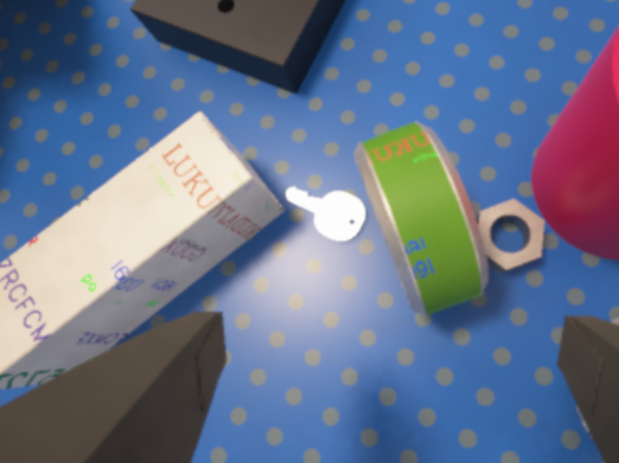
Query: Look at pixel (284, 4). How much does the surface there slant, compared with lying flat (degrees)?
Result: 0
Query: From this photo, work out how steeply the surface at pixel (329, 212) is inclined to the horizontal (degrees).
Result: 0
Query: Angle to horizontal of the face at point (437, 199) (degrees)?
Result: 7
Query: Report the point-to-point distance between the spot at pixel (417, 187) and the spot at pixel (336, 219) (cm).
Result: 9
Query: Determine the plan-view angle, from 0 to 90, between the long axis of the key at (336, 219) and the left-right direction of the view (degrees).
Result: 29
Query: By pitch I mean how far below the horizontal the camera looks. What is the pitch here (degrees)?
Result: 73
